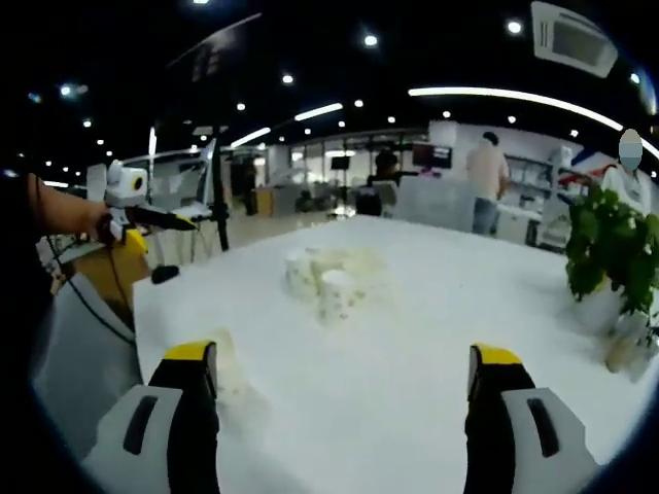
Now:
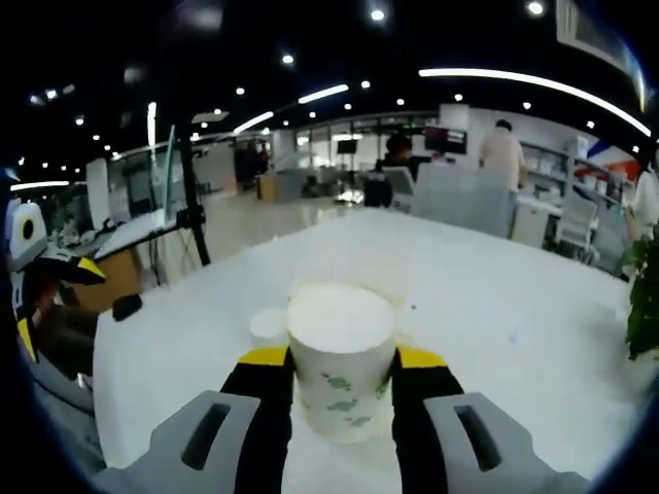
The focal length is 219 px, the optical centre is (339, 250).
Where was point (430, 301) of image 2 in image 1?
[401, 266]
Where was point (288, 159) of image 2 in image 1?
[283, 174]
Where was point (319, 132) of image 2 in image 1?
[314, 148]
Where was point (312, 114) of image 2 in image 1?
[307, 131]
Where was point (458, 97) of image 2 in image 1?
[446, 114]
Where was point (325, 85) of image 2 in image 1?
[321, 104]
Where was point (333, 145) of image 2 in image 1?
[326, 161]
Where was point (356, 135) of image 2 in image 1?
[349, 151]
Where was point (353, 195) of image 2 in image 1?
[345, 209]
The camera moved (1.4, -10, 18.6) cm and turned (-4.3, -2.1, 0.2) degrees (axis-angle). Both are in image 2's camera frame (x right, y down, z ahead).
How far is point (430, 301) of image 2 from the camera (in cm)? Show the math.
Match in image 1: (401, 266)
Lens distortion: too large to triangulate
Depth by eye ≈ 39.1 cm
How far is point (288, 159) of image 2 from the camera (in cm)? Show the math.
Match in image 1: (283, 174)
Lens distortion: too large to triangulate
Depth by eye ≈ 517.2 cm
